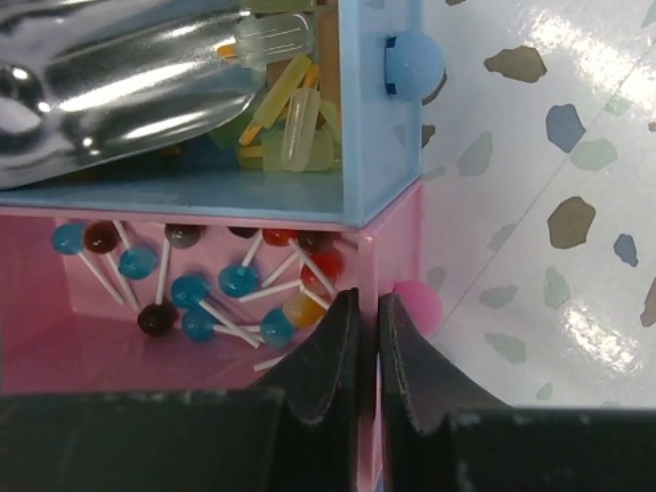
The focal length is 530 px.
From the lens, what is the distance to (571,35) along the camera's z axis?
0.157m

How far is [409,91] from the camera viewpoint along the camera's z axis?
0.459 ft

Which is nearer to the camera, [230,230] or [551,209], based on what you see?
[551,209]

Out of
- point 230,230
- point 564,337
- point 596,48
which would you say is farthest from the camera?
point 230,230

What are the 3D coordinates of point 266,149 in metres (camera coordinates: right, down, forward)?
(-0.020, -0.032, 0.178)

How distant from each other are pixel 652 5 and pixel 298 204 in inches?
4.83

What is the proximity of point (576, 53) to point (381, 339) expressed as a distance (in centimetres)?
11.7

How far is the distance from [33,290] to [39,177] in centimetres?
7.9

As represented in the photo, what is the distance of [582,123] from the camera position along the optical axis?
0.536 feet

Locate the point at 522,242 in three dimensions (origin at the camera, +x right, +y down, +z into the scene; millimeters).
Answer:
(69, -1, 181)

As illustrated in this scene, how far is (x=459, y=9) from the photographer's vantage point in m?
0.167

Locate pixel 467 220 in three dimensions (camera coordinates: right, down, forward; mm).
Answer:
(50, -9, 186)

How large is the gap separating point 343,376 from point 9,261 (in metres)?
0.187

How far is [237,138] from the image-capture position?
18.3 centimetres

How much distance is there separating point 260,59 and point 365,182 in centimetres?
7.5

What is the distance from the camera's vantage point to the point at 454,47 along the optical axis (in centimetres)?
17.1

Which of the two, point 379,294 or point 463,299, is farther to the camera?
point 463,299

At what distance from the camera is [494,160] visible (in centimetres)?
17.7

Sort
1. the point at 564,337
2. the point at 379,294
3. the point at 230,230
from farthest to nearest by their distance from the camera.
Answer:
the point at 230,230
the point at 564,337
the point at 379,294

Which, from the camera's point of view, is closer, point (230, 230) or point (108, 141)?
point (108, 141)

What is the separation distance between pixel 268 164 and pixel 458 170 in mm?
66

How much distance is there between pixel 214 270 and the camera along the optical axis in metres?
0.219

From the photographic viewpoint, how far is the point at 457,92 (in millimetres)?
175
